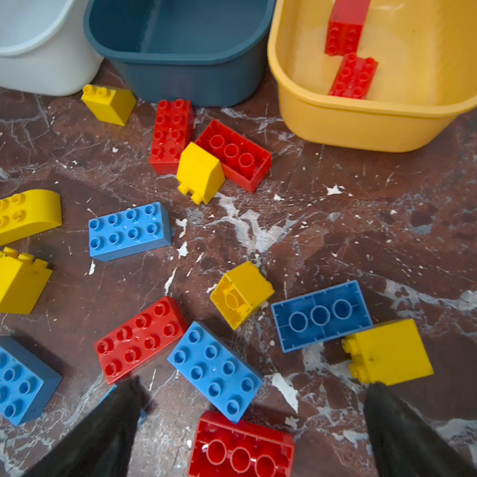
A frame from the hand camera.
[request] To make the blue lego at (x=219, y=373)'s bounding box enclose the yellow lego at (x=7, y=285) as well, do you extend it on the left or right side?
[reply] left
[request] A graduated filter darkens the photo progressively toward its top edge. Which of the yellow lego at (x=7, y=285) or the blue lego at (x=219, y=373) gets darkened more?
[reply] the yellow lego
[request] Measuring each object's horizontal distance from the right edge of the image, which is closer, the yellow lego at (x=7, y=285) or the blue lego at (x=219, y=373)?
[reply] the blue lego
